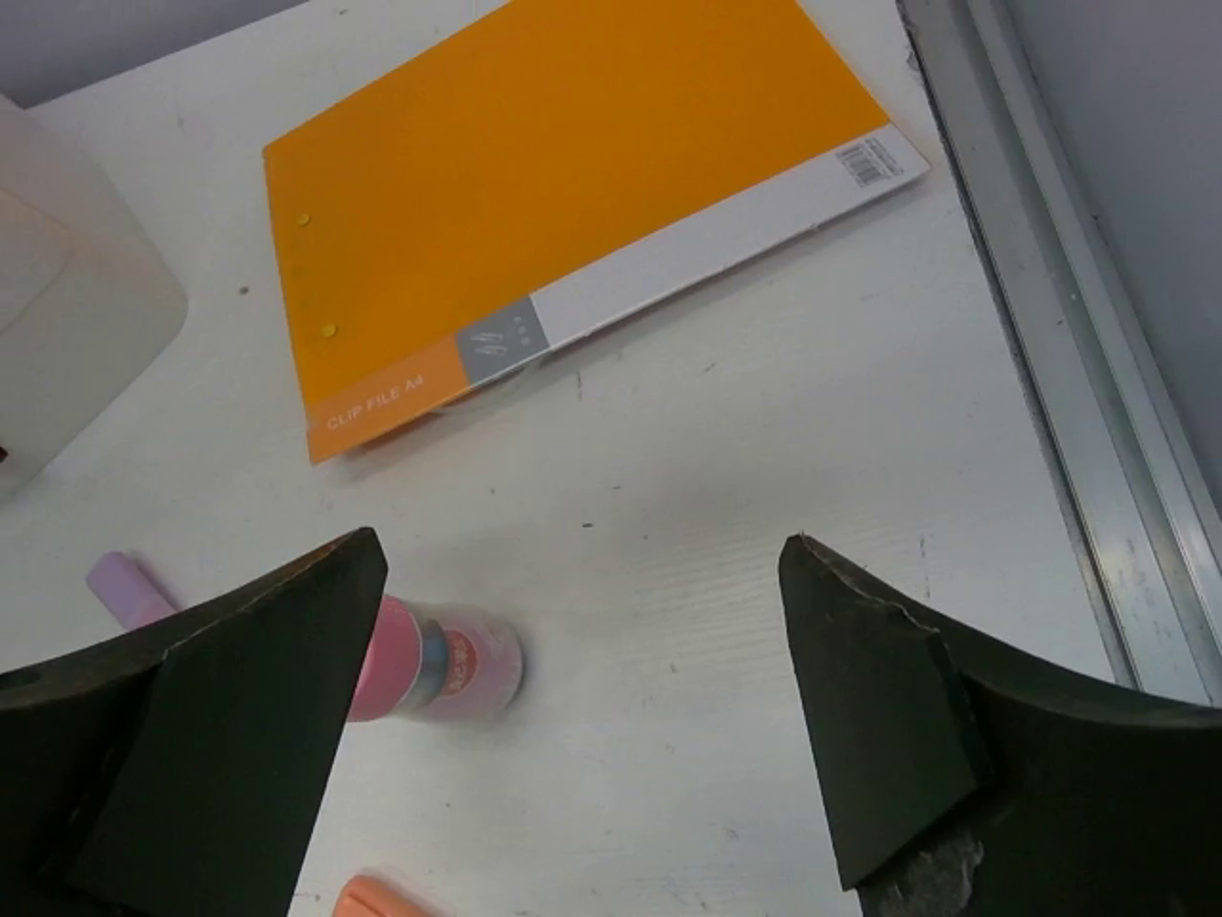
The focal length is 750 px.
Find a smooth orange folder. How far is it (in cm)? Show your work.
Position in the image: (575, 172)
Edge pixels: (282, 296), (825, 36)
Apparent size = √((825 - 282)² + (296 - 36)²) = 602 px
Real size ≈ 31.5 cm
Distance = focal length × real size / apparent size = 750 × 31.5 / 602 = 39.2 cm
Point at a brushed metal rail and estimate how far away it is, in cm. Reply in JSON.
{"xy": [1070, 344], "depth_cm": 31.0}
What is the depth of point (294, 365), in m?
0.41
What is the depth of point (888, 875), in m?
0.10
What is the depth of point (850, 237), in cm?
34.3
